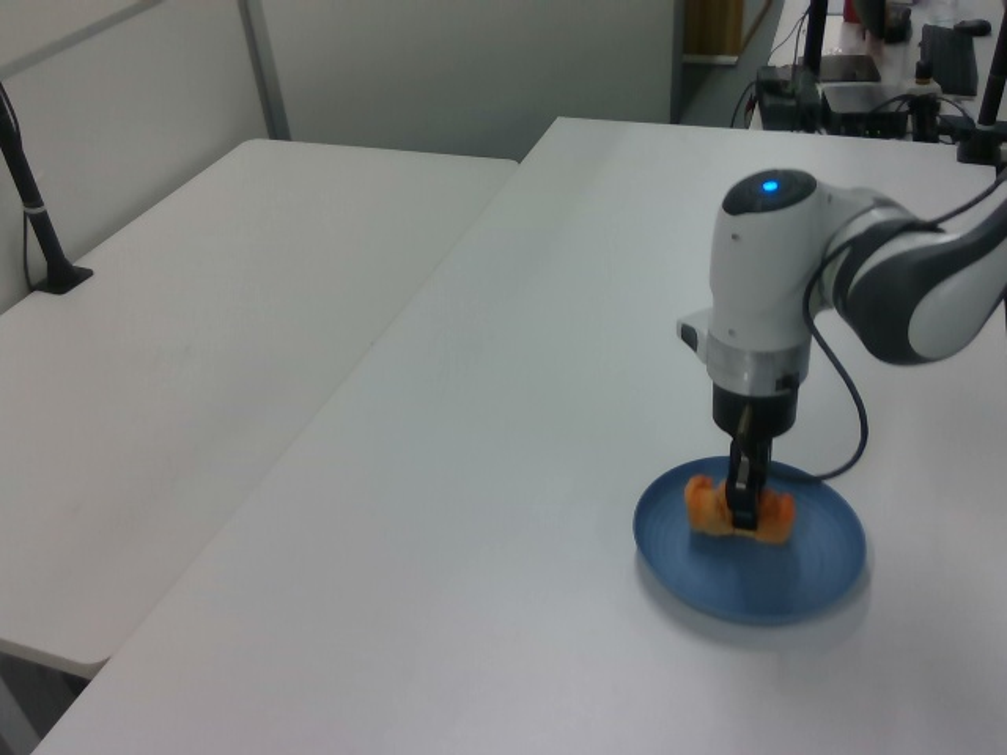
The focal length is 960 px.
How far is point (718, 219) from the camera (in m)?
0.772
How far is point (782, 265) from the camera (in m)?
0.748
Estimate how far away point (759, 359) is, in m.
0.798
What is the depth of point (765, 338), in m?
0.788
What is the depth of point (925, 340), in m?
0.706
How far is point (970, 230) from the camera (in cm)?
70.1
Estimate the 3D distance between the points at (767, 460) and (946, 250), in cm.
26.2
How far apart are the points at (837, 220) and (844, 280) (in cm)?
5.2
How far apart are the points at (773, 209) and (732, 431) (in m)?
0.217
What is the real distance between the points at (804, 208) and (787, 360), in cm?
13.4
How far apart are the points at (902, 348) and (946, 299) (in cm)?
4.7
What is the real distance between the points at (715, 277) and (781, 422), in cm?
15.2
